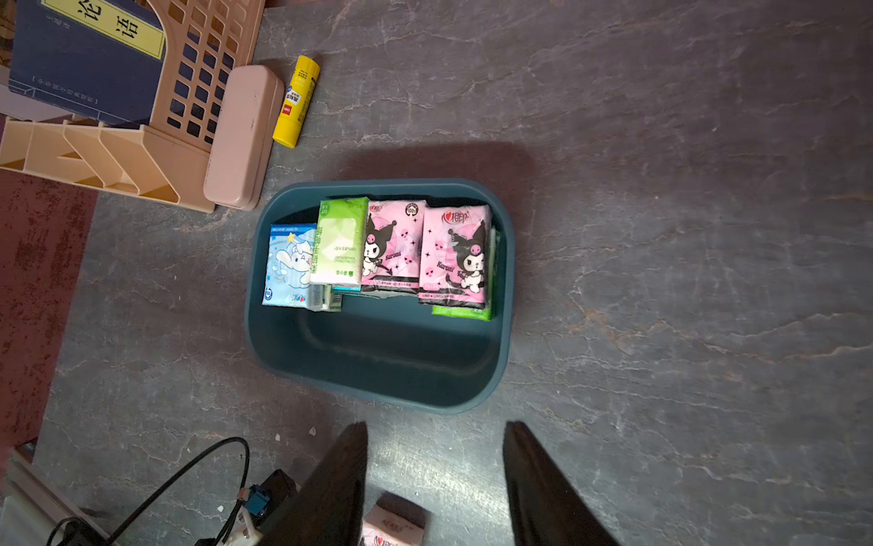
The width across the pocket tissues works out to 5 cm.
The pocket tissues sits 25 cm from the camera.
